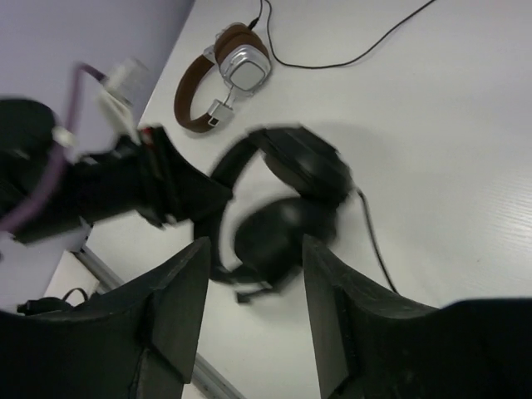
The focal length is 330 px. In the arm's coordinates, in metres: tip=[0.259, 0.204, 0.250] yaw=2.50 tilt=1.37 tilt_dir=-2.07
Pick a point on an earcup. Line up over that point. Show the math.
Earcup: at (268, 237)
Where the gripper would land: (397, 304)
Offset right in the image ~ -0.054 m
Offset up in the image ~ 0.041 m
Image right, in the arm's axes = (cos(yaw), sin(yaw)) = (cos(2.50), sin(2.50)) = (-0.801, 0.598)
Image up, in the arm's axes = (-sin(yaw), cos(yaw)) = (-0.598, -0.801)
Move = offset right * image right + offset up * image up = -0.054 * (-0.801, 0.598) + 0.041 * (-0.598, -0.801) = (0.019, -0.065) m
Target = tip + move = (0.259, 0.204) + (0.019, -0.065) = (0.278, 0.139) m
Distance to move = sqrt(0.019**2 + (-0.065)**2) = 0.068 m
Lined up before the move (within 0.02 m)? 0.068 >= 0.02, so no
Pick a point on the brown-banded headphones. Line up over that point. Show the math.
Brown-banded headphones: at (238, 53)
Where the gripper would land: (397, 304)
Offset right in the image ~ -0.133 m
Offset up in the image ~ 0.347 m
Image right, in the arm's axes = (cos(yaw), sin(yaw)) = (cos(2.50), sin(2.50)) = (-0.801, 0.598)
Image up, in the arm's axes = (-sin(yaw), cos(yaw)) = (-0.598, -0.801)
Move = offset right * image right + offset up * image up = -0.133 * (-0.801, 0.598) + 0.347 * (-0.598, -0.801) = (-0.101, -0.357) m
Target = tip + move = (0.259, 0.204) + (-0.101, -0.357) = (0.158, -0.153) m
Distance to move = sqrt((-0.101)**2 + (-0.357)**2) = 0.371 m
Lined up before the move (within 0.02 m)? 0.371 >= 0.02, so no
